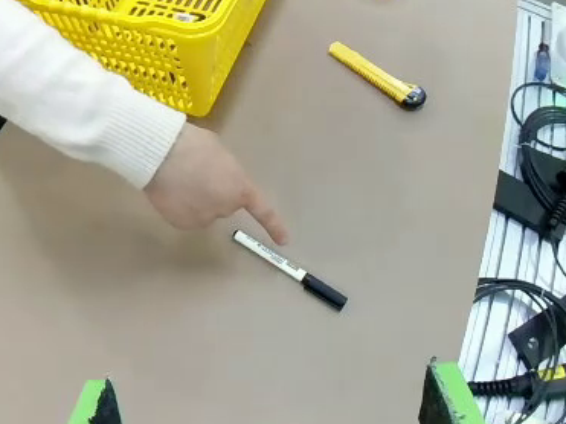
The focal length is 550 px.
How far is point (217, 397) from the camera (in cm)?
51.2
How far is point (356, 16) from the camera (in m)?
0.73
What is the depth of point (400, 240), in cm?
58.5
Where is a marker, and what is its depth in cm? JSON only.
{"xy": [319, 289], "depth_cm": 55.0}
